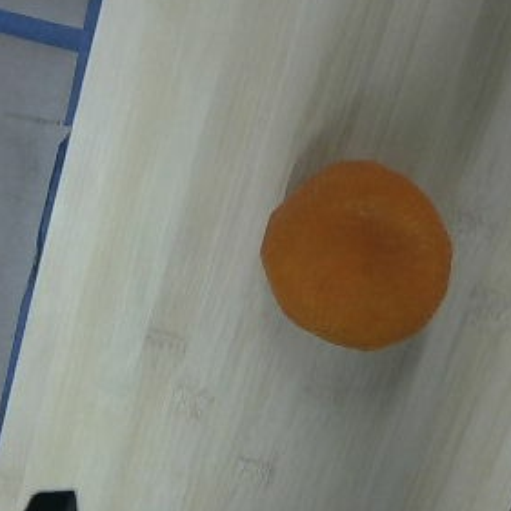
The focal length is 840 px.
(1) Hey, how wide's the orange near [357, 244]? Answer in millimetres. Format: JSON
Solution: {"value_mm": 68}
